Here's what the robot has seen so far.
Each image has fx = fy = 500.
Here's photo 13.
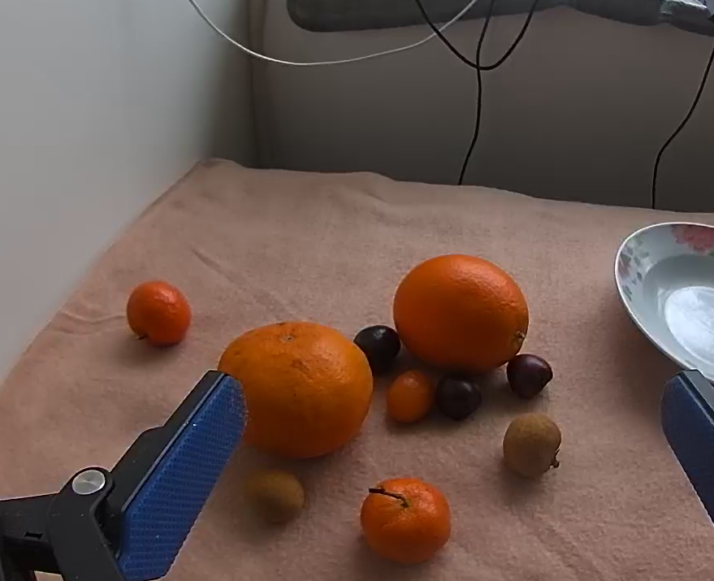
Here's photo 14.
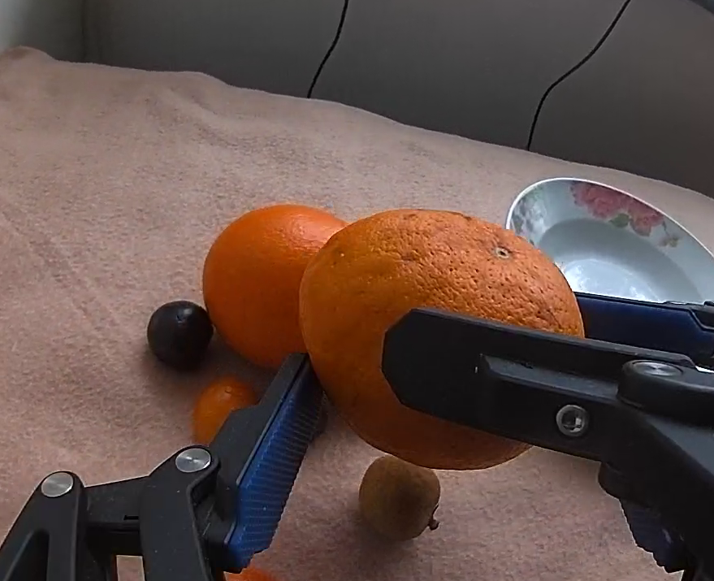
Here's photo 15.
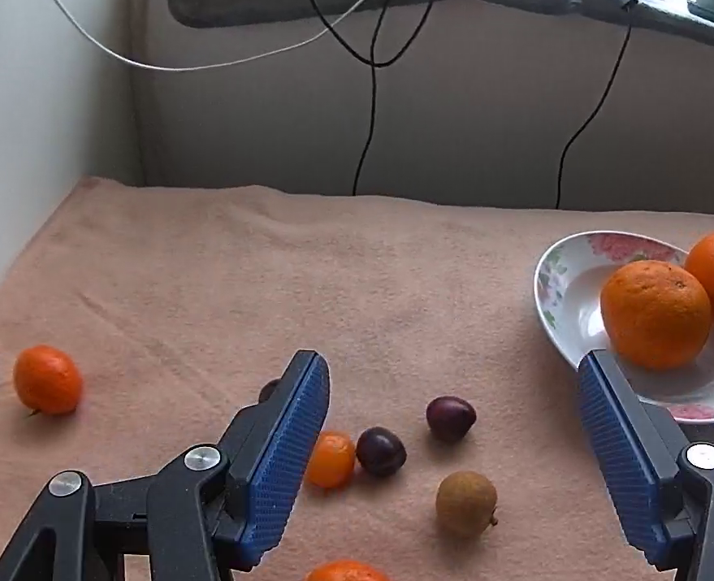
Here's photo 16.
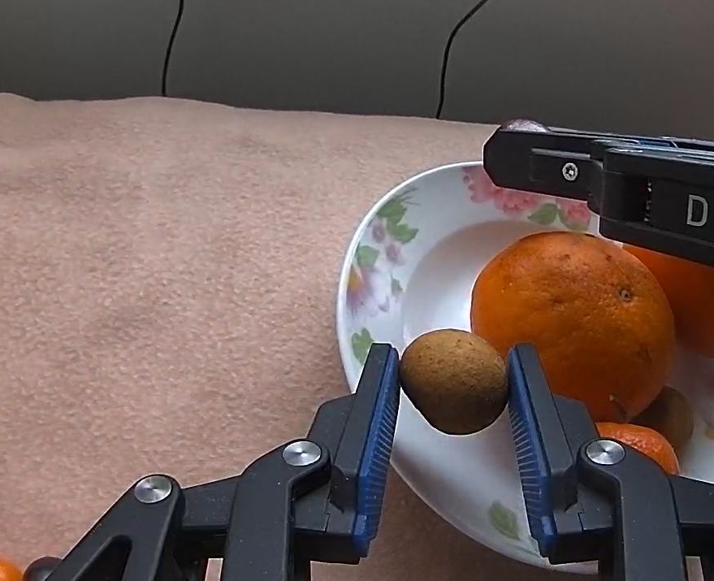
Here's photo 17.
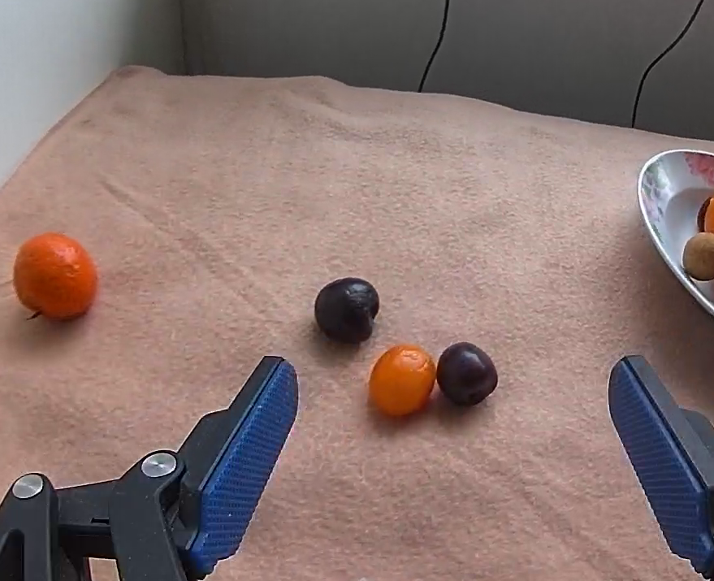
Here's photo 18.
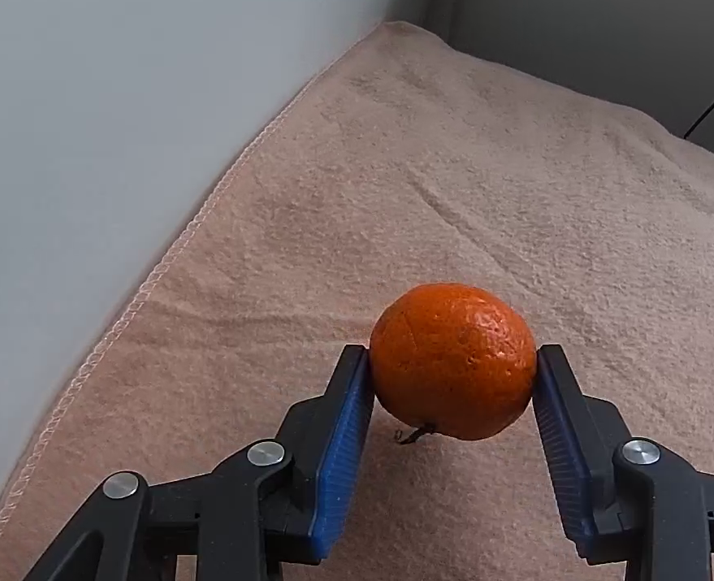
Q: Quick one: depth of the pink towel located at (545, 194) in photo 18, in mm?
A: 204
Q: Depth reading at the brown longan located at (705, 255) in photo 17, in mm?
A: 197
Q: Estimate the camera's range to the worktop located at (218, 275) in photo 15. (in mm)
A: 331
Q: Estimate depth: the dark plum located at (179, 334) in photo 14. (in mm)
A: 183
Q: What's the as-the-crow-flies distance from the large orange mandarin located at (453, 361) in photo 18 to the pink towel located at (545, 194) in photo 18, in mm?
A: 132
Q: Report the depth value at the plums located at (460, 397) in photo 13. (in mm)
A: 244
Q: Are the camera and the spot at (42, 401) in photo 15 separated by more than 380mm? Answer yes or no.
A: No
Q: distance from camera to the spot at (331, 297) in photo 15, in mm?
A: 323
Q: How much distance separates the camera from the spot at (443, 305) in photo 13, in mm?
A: 249
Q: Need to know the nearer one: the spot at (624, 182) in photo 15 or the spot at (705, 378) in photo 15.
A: spot at (705, 378) in photo 15
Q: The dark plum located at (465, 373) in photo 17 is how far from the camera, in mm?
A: 180
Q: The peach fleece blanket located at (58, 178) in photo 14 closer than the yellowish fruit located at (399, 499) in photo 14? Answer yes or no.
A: No
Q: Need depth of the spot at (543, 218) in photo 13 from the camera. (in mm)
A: 391
